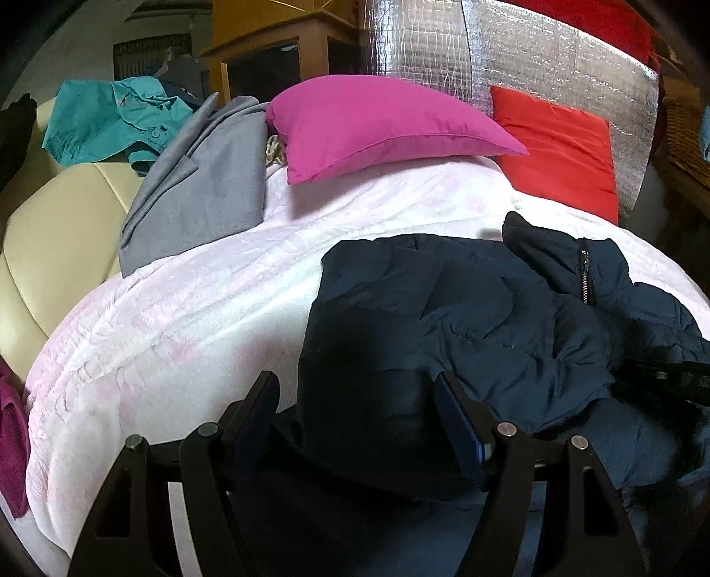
Point <480, 380> and point <172, 250>: which is further from the camera? Tell me briefly.
Answer:
Depth comparison of point <480, 380> and point <172, 250>: the farther is point <172, 250>.
depth of point <305, 358>
Tell me briefly.
Answer:
The camera sees point <305, 358> at a depth of 160 mm.
Please verify whether the lens is less than 90 mm from point <147, 350>.
Answer:
No
Say whether point <413, 513> sits closer to the lens than point <176, 438> does.
Answer:
Yes
